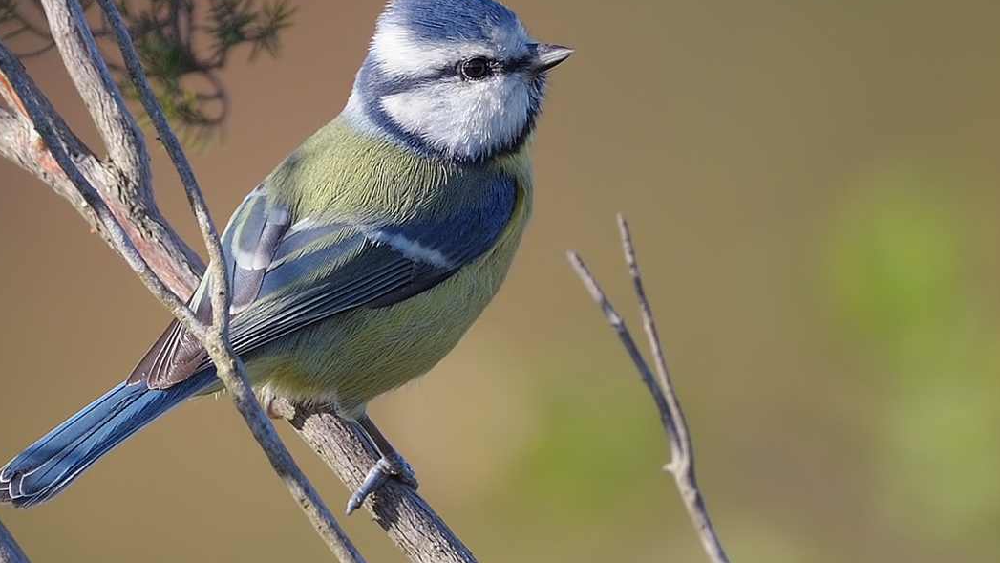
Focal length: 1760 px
Measured from the camera, the blue tit bird at (356, 238) is 25 cm away.
